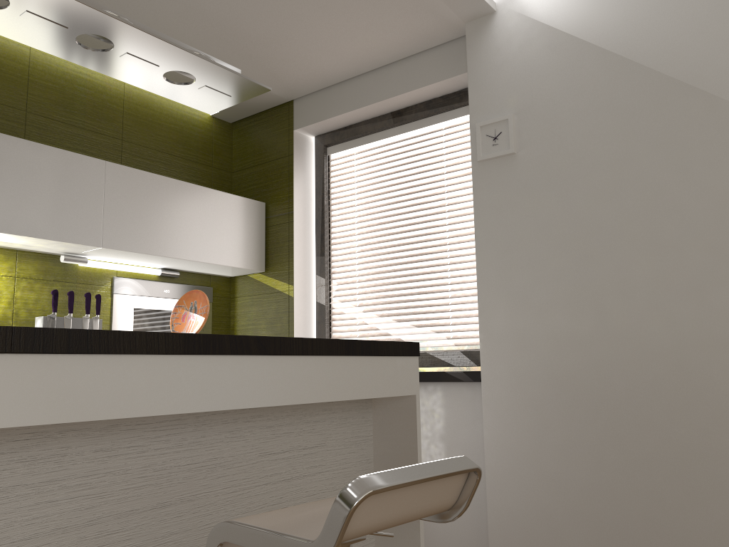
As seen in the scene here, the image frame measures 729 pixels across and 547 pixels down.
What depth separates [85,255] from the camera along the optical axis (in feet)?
10.5

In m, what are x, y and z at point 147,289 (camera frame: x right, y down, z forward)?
(-1.22, 0.09, 3.54)

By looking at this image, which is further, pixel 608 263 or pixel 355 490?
pixel 608 263

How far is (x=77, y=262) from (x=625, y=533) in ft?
8.99

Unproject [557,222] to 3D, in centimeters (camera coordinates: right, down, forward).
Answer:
(81, -21, 264)

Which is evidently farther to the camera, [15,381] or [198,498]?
[198,498]

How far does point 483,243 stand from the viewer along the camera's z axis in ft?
9.34

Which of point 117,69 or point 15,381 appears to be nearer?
point 15,381

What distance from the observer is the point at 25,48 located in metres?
3.16

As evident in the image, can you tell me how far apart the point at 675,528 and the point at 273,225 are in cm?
261

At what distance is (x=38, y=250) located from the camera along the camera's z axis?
3.05 meters

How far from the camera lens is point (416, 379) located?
2357mm

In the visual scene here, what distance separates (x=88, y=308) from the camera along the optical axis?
3110mm

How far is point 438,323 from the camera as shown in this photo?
330 centimetres

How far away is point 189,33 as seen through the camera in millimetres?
3076

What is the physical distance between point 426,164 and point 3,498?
2596 mm

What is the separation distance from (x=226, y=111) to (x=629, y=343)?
2788 millimetres

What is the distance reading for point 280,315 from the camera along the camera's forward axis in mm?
3738

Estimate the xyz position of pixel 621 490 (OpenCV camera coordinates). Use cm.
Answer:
(97, 82, 238)

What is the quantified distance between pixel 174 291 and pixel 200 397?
2228 mm

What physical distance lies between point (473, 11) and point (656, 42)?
841mm

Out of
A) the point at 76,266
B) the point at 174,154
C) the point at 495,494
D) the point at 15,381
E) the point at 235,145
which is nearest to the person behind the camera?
the point at 15,381

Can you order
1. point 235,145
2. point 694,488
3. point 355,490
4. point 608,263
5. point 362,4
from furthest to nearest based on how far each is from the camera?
1. point 235,145
2. point 362,4
3. point 608,263
4. point 694,488
5. point 355,490
